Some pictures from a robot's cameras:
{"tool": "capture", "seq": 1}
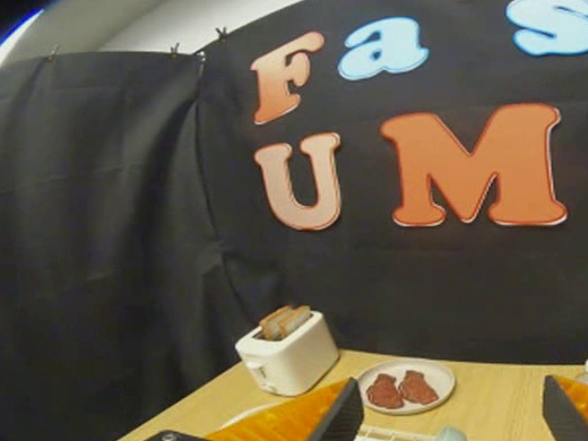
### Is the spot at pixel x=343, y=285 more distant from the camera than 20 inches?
Yes

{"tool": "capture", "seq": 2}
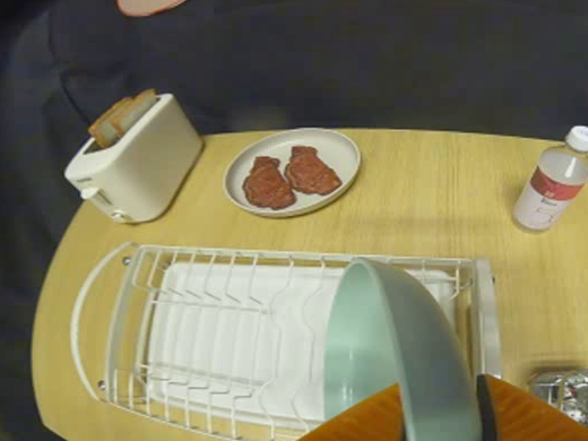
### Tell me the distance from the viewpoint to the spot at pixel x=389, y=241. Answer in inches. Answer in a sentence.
The photo places the spot at pixel x=389, y=241 at a depth of 17.5 inches.

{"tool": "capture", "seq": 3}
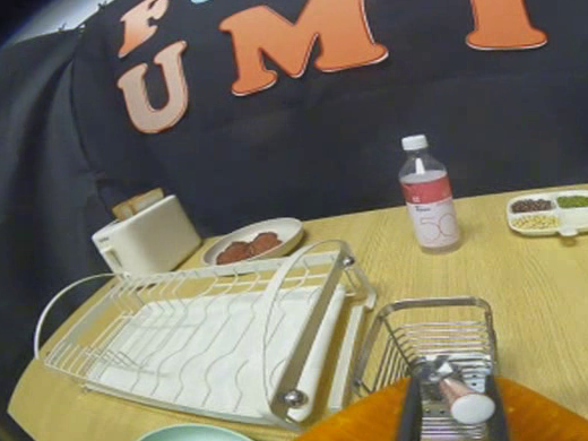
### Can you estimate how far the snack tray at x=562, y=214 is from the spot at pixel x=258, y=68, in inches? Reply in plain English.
Straight-line distance, the spot at pixel x=258, y=68 to the snack tray at x=562, y=214: 25.4 inches.

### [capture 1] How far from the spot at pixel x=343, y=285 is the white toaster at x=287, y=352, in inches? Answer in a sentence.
From the white toaster at x=287, y=352 to the spot at pixel x=343, y=285 it is 9.7 inches.

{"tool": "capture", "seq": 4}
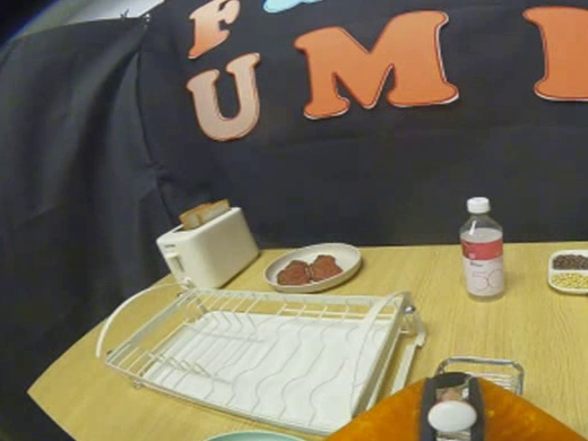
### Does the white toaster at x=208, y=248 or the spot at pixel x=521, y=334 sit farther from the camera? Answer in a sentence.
Of the white toaster at x=208, y=248 and the spot at pixel x=521, y=334, the one farther from the camera is the white toaster at x=208, y=248.

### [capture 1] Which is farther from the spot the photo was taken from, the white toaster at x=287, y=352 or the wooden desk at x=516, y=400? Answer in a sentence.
Between the white toaster at x=287, y=352 and the wooden desk at x=516, y=400, the more distant from the lens is the white toaster.

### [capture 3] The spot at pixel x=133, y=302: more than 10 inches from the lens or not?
Yes

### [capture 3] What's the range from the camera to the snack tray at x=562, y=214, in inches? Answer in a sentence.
The snack tray at x=562, y=214 appears at a camera distance of 17.1 inches.

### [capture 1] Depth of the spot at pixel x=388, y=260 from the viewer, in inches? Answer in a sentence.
Along the camera's viewing axis, the spot at pixel x=388, y=260 is 29.4 inches out.

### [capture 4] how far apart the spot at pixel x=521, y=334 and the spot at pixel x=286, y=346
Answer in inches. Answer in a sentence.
Taking depth into account, the spot at pixel x=521, y=334 and the spot at pixel x=286, y=346 are 13.2 inches apart.

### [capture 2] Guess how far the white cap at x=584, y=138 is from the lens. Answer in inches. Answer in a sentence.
From where the picture was taken, the white cap at x=584, y=138 is about 10.3 inches away.

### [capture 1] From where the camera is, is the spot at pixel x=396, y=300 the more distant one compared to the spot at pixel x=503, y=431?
Yes

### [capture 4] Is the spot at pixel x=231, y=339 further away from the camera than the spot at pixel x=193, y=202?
No

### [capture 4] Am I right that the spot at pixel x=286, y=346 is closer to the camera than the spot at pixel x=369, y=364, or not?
No

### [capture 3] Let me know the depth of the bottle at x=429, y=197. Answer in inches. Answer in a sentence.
The distance from the camera to the bottle at x=429, y=197 is 17.2 inches.

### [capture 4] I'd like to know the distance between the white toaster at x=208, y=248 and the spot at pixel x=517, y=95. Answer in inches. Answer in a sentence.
The straight-line distance between the white toaster at x=208, y=248 and the spot at pixel x=517, y=95 is 27.1 inches.

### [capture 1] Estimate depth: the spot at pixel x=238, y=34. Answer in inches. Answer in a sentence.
The range from the camera to the spot at pixel x=238, y=34 is 35.9 inches.

